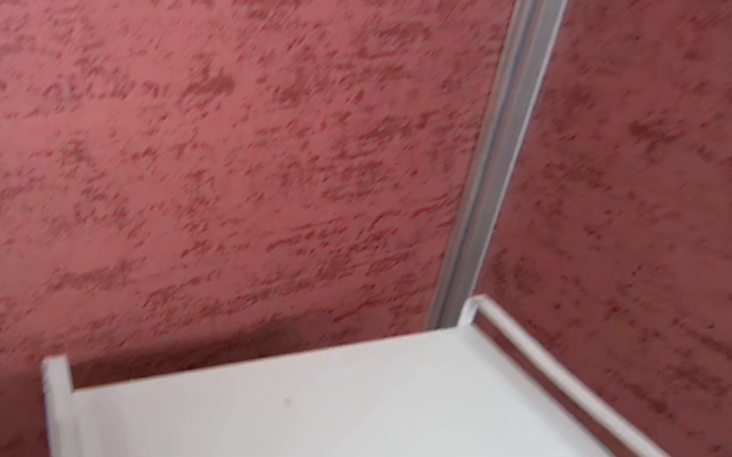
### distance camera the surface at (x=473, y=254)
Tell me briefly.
About 770 millimetres.

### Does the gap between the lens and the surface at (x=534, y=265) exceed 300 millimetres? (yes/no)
Yes

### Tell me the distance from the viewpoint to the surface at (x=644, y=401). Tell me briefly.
657 millimetres from the camera.

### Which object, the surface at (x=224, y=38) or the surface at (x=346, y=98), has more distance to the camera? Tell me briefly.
It's the surface at (x=346, y=98).

